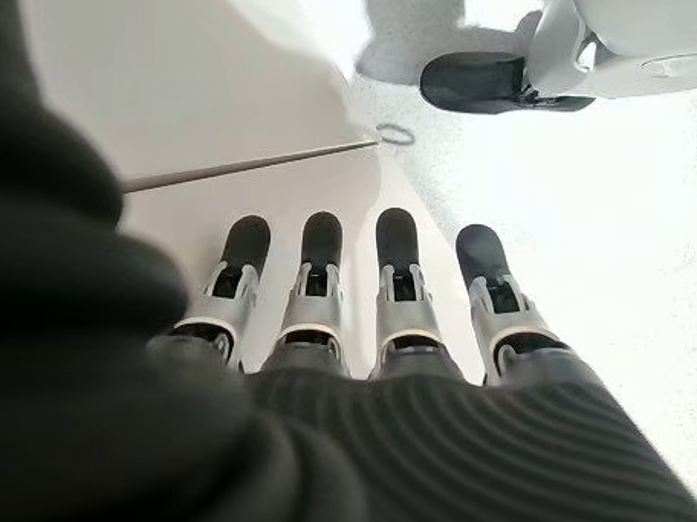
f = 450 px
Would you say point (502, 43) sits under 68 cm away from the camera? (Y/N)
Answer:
Y
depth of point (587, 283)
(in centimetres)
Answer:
Roughly 52.6 cm.
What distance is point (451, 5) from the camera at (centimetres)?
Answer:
49.4 cm.
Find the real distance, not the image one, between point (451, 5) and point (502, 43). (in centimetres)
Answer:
Best guess: 7.0 cm.
